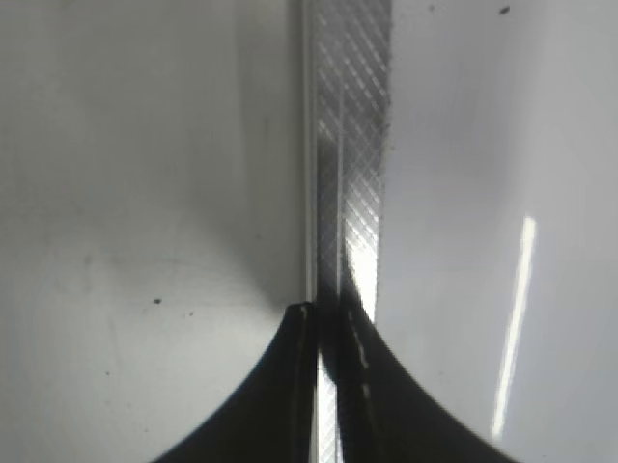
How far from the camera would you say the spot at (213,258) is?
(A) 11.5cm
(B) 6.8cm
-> A
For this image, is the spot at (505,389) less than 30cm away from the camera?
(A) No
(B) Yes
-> B
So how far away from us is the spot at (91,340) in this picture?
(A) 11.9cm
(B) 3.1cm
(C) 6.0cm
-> A
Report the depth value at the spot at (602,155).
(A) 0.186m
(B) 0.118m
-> B
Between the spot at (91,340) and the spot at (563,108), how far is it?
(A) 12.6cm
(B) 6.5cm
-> A
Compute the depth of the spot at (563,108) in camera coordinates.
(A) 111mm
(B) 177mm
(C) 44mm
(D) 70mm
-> A
